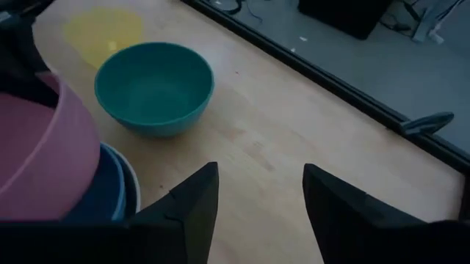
If a person carried the light pink bowl near (49, 143) to the teal bowl near (154, 80), would they be moving it farther from the camera or closer to the camera?
Answer:
Farther.
Along the image's horizontal axis, which side of the jaws does the teal bowl near (154, 80) fall on?
Answer:
Left.
Does the hand show up to the left of the light pink bowl near (49, 143) in the frame?
Answer:
No.
Against the light pink bowl near (49, 143), is the teal bowl near (154, 80) down or up in the picture?
Answer:
Up.
